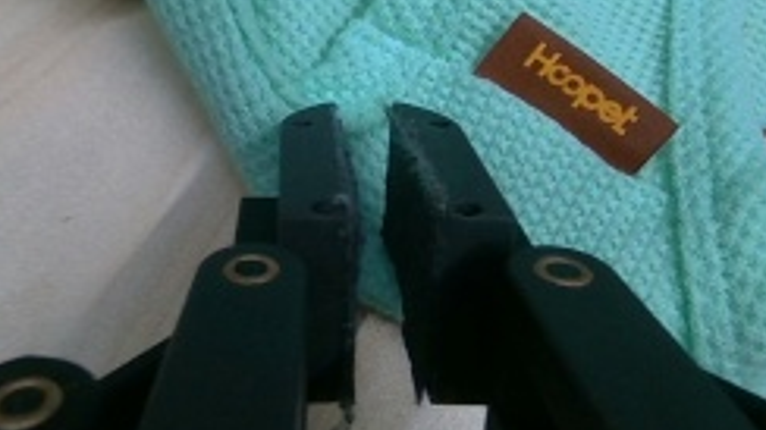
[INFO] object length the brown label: 31 millimetres
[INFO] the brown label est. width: 11 millimetres
